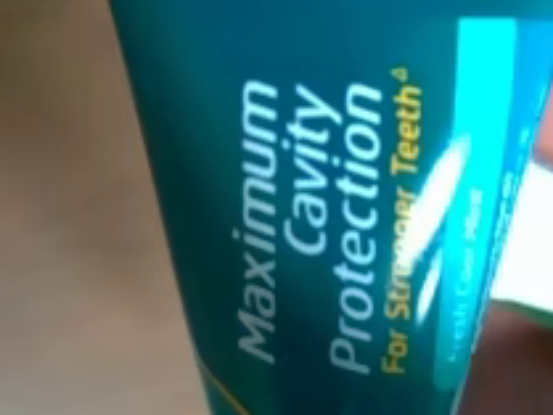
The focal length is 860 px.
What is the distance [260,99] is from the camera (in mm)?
61

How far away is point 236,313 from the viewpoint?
0.212ft

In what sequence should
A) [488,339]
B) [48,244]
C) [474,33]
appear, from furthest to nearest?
[488,339]
[48,244]
[474,33]

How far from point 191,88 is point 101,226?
0.746 feet

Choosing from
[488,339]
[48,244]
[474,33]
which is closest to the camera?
[474,33]

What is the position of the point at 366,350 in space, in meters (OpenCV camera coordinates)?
(0.007, 0.011, 0.064)

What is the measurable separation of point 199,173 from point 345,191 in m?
0.011

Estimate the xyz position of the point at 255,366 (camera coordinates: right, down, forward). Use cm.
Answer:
(-0.2, 1.2, 6.5)

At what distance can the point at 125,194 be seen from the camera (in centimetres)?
28.7

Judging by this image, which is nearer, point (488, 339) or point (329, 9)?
point (329, 9)

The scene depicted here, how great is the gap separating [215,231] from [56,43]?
0.234 meters

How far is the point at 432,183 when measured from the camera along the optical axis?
61 mm

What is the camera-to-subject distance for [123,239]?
0.285 meters

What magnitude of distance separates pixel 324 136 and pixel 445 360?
0.019 metres

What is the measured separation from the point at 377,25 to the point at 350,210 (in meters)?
0.013

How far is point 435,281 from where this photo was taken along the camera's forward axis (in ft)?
0.205

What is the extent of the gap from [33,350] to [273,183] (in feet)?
0.744

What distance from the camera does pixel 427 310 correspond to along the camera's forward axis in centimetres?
6.3

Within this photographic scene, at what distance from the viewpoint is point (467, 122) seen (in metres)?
0.060

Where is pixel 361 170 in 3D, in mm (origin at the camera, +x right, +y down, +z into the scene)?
(6, -3, 61)

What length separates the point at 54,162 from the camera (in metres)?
0.278

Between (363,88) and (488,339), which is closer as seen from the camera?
(363,88)

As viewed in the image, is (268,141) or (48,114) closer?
(268,141)
